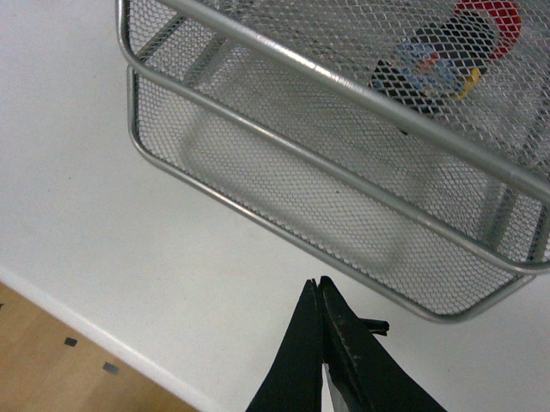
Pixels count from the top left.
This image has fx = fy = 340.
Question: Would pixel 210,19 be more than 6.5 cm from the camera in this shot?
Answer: Yes

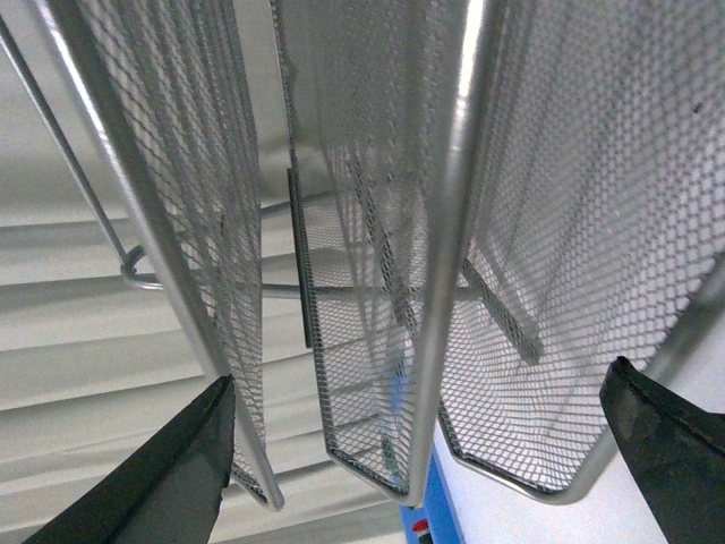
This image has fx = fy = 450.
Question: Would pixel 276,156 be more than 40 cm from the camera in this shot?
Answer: Yes

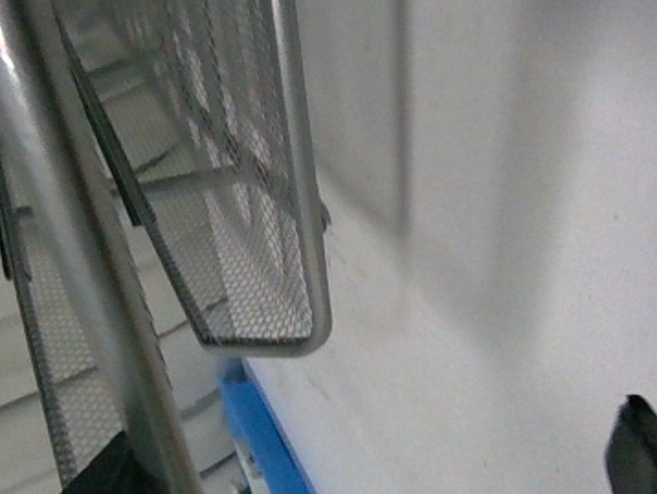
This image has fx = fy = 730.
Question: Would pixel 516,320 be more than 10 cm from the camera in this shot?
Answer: Yes

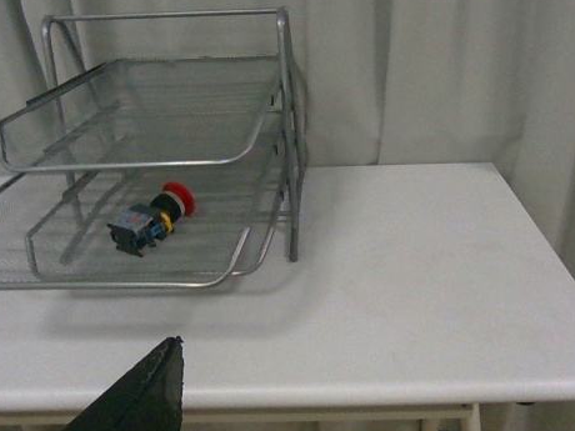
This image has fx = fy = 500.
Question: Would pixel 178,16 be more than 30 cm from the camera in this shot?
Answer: Yes

